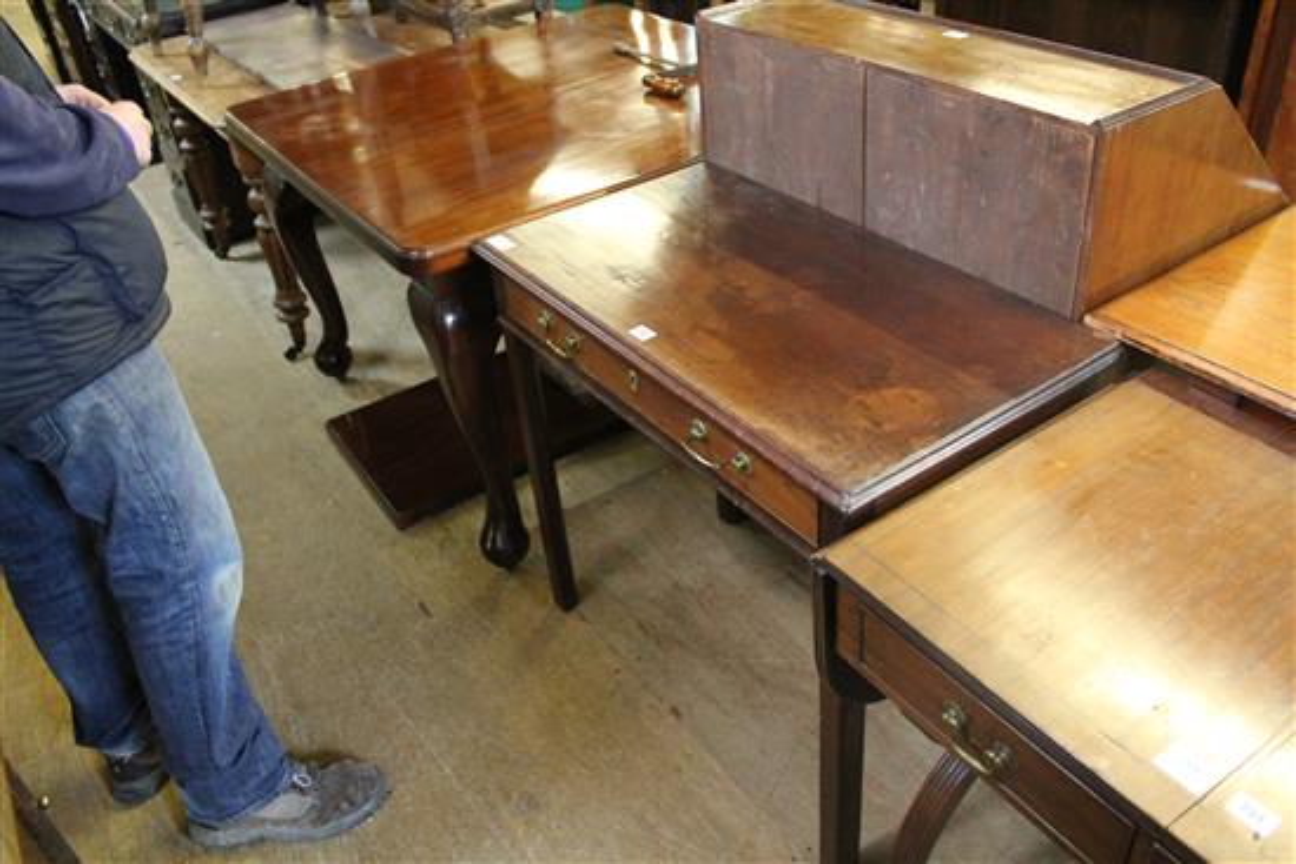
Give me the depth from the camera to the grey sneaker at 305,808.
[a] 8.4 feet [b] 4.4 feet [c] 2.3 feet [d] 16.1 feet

[a] 8.4 feet

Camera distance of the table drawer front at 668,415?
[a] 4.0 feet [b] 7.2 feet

[b] 7.2 feet

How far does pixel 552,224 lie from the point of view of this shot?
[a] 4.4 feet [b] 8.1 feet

[b] 8.1 feet

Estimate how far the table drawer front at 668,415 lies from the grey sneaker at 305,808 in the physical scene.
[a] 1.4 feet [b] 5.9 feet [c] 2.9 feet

[c] 2.9 feet

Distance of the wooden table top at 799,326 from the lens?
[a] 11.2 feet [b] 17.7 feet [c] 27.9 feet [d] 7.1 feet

[d] 7.1 feet

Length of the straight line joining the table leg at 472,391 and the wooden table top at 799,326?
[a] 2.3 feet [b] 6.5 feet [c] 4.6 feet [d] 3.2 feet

[a] 2.3 feet

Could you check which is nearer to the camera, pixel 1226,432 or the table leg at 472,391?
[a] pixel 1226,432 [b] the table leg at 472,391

[a] pixel 1226,432

